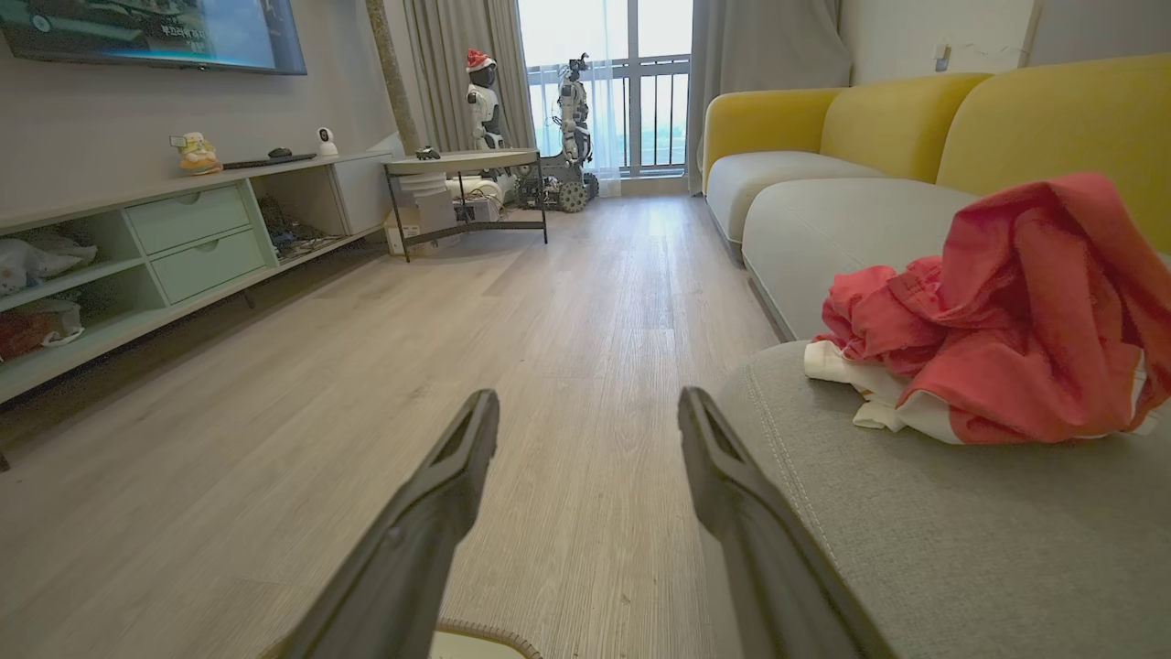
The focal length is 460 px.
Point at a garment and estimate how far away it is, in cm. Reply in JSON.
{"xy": [1018, 323], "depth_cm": 27.7}
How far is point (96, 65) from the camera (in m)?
1.463
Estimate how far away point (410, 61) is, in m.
3.015
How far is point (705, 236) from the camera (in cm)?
231.2
